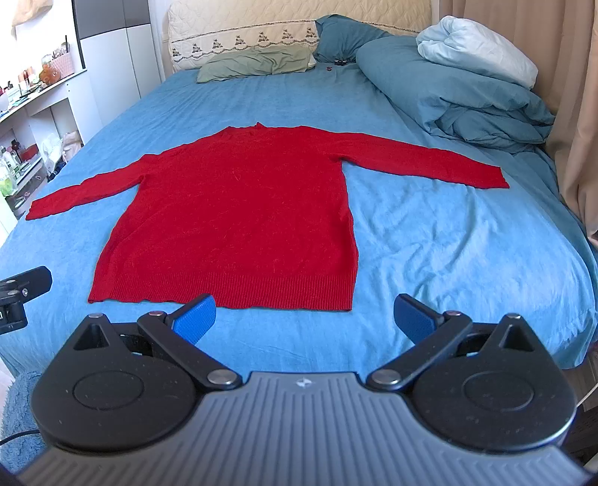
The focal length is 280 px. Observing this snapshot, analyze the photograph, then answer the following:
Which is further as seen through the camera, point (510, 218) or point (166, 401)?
point (510, 218)

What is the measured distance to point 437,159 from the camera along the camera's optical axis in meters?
0.583

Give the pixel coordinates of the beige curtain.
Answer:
[576, 111]

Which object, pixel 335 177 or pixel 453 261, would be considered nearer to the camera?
pixel 453 261

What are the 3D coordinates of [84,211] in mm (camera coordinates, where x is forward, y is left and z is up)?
(548, 558, 74)

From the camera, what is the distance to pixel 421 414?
4.6cm

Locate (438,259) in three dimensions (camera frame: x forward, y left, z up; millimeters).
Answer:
(407, -217, -31)

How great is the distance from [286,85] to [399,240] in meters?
1.112

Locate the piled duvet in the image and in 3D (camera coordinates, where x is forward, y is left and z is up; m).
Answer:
(467, 82), at (0.612, -0.479, 0.460)

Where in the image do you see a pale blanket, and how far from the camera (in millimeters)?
[475, 49], 545 millimeters

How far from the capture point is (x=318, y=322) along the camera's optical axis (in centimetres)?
34.3

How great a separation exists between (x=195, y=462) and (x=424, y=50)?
1070mm

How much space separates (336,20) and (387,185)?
146.2 centimetres

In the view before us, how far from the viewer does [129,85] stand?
127.0cm

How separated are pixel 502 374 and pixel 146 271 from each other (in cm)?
46.1

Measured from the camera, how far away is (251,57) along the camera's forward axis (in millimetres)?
1388

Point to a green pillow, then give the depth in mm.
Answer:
[258,62], 1307 mm

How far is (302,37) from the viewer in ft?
4.588

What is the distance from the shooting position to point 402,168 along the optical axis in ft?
1.859

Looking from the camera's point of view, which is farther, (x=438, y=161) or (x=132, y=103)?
(x=132, y=103)

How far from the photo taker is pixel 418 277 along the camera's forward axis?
0.385 meters
